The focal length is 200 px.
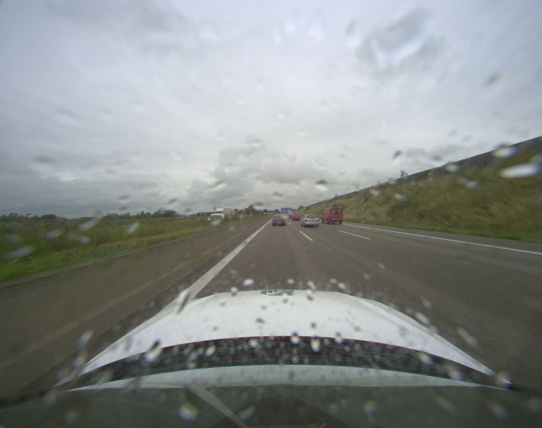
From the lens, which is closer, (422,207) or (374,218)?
(422,207)

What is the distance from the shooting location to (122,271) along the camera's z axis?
3198 millimetres

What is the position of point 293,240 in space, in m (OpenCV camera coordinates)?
(1.07, 1.57, 11.85)

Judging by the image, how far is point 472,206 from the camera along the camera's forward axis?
60.6 feet

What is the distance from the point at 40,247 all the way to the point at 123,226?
3.56 metres

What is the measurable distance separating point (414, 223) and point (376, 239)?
15688 mm

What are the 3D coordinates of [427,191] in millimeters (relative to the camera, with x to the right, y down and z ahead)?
(21844, -2998, 28980)

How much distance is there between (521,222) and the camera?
1363 cm

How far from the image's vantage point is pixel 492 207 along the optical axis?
55.0 ft

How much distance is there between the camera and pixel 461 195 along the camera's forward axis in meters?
22.2

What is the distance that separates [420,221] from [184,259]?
25272 mm

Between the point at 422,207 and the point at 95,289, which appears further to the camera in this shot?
the point at 422,207

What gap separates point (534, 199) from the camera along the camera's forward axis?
46.5ft

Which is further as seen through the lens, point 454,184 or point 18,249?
point 454,184

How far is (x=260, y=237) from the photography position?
44.0 ft

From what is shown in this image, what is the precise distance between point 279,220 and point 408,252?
694 inches

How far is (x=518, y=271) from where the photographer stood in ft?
16.6

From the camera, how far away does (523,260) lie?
6121 mm

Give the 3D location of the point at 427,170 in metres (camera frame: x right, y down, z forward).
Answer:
(25.60, -6.96, 34.02)

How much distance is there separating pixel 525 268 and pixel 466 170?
29557mm

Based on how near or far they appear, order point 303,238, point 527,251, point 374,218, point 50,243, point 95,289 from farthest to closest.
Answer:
point 374,218
point 303,238
point 527,251
point 50,243
point 95,289

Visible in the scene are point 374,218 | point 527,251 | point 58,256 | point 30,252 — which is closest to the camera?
point 58,256

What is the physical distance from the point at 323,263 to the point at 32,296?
575 centimetres
